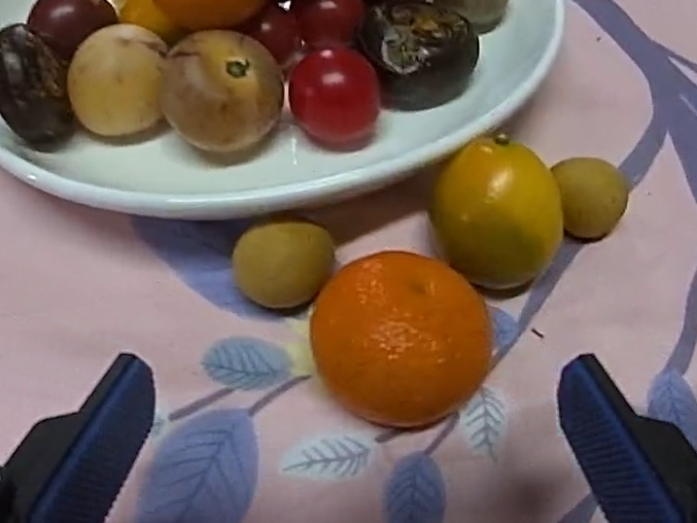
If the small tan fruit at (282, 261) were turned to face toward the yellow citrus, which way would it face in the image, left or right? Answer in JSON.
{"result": "right"}
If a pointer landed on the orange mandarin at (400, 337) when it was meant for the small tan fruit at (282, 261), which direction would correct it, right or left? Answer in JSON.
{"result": "left"}
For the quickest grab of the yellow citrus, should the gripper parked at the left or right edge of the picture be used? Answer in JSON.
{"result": "right"}
